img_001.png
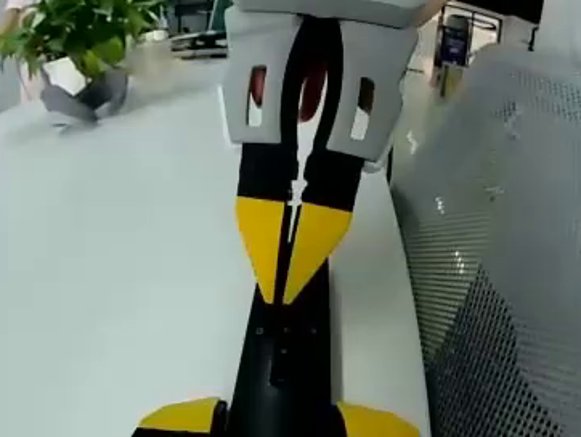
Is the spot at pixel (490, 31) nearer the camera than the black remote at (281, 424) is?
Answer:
No.
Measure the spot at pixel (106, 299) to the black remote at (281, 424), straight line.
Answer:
12.6 cm.
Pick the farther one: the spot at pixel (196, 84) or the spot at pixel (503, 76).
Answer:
The spot at pixel (196, 84).
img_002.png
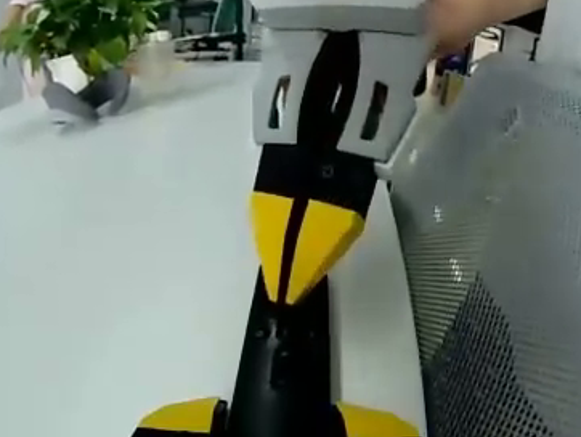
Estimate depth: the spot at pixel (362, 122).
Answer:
13.8 cm.
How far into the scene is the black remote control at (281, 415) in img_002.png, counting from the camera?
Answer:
11.5 cm.
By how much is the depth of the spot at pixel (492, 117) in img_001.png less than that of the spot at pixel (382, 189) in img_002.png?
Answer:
10.5 cm.
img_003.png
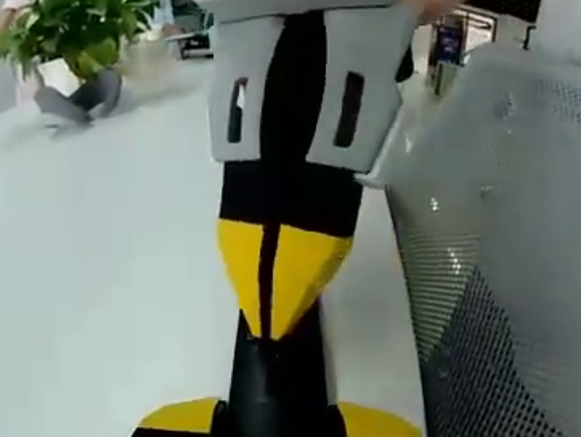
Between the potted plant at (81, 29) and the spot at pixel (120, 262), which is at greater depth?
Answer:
The potted plant at (81, 29).
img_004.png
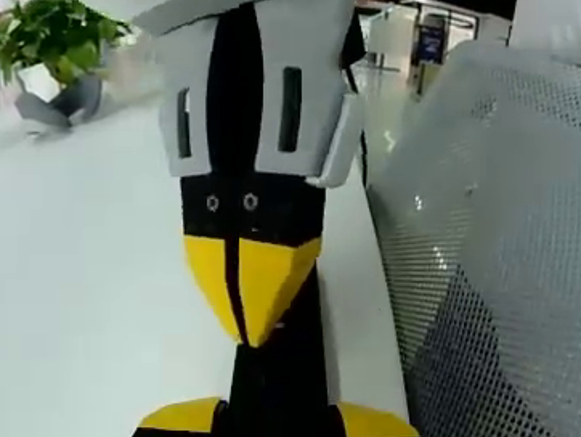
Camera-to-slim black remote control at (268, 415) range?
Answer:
9.9 cm.
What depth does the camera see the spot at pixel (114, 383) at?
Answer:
12.8 cm.
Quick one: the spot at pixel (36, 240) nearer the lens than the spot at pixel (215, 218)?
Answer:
No.
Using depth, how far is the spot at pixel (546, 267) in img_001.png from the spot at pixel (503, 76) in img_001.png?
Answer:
15.7 cm.
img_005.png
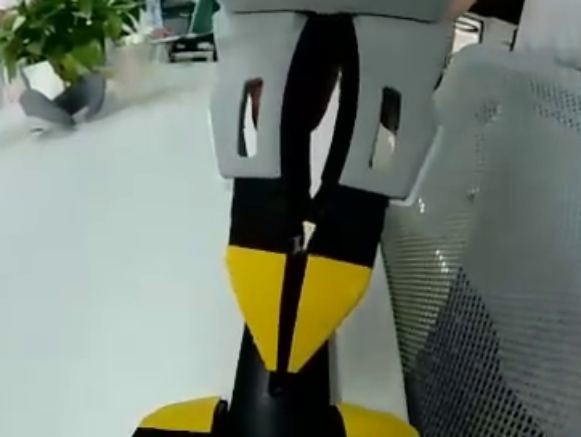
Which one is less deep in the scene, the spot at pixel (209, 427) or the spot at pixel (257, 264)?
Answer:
The spot at pixel (209, 427).
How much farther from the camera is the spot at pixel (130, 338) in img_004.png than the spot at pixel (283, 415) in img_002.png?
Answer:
3.7 cm.
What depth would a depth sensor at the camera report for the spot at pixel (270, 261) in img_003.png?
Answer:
13.2 cm.
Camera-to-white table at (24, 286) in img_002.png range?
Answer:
16.8 cm.
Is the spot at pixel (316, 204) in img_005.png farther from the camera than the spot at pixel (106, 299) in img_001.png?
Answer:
No.
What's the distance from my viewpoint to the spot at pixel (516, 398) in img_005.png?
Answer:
9.8 cm.
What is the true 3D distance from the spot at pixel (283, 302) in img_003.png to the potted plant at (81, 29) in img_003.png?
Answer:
62.3 cm.
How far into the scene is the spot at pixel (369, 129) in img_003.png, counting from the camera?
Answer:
11.0 cm.
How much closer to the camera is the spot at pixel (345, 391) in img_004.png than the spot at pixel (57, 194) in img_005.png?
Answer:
14.1 cm.
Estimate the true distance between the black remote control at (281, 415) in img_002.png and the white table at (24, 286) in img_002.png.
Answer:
18.2 cm.
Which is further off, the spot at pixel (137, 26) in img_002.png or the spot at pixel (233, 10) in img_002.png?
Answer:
The spot at pixel (233, 10) in img_002.png.
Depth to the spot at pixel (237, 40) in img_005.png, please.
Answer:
10.3 cm.
